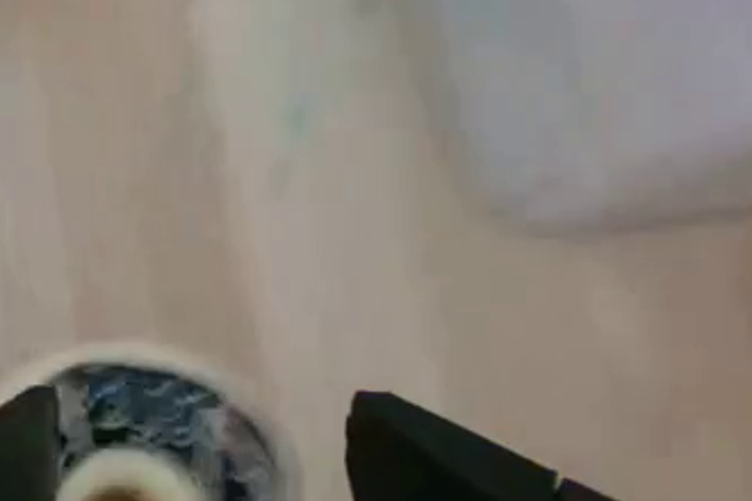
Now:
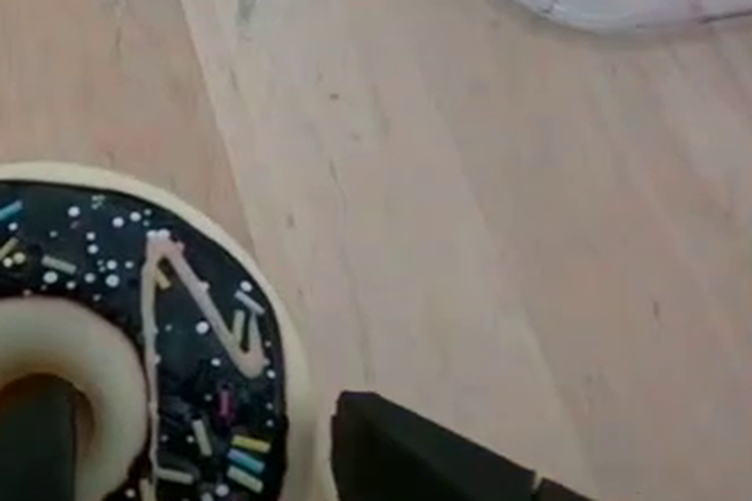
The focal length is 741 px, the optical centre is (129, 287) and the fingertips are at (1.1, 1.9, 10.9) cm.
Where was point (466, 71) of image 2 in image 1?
[442, 254]
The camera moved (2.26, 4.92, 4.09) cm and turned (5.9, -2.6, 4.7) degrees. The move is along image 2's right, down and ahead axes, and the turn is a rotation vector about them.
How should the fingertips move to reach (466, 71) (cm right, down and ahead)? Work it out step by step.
Match in image 1: (442, 254)
Lens distortion: small
Corrected for the turn = (442, 254) rotated by (-5.9, 2.6, -4.7) degrees = (481, 303)
Parallax in y = 303 - 71 = 232 px
Pixels from centre = 303 - 287 = 16 px
Depth = (focal length · move down - pixels from centre · move ahead) / parallax = (741 · 4.92 - 16 · 4.09) / 232 = (3645.72 - 65.44) / 232 = 3580.28 / 232 = 15.4 cm
Right of the camera = (x - centre x) · depth / focal length = (466 - 129) · 15.4 / 741 = 7.0 cm
Down from the camera = (y - centre y) · depth / focal length = (71 - 287) · 15.4 / 741 = -4.5 cm
Offset = (right, down, depth) - fingertips = (7.0, -4.5, 15.4) - (1.1, 1.9, 10.9) = (5.9, -6.4, 4.5) cm
Would closing now pinch that exact spot? no
